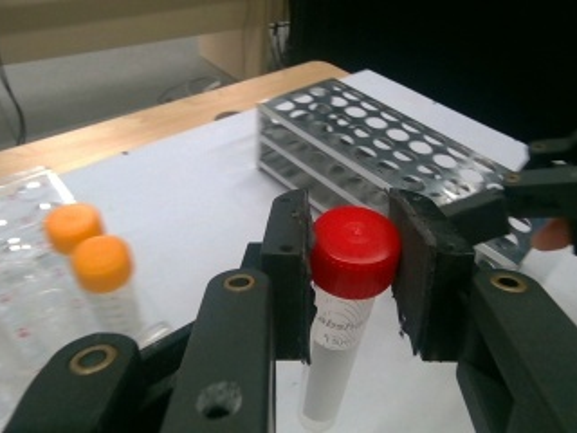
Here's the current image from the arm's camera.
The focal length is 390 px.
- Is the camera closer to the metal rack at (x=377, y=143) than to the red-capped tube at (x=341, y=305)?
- nope
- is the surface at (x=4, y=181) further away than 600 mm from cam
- nope
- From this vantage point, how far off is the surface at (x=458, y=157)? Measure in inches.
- ~12.1 in
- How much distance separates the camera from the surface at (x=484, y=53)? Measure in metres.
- ~0.992 m
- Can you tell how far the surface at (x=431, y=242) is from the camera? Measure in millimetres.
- ~79 mm
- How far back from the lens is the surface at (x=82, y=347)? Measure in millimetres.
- ~62 mm
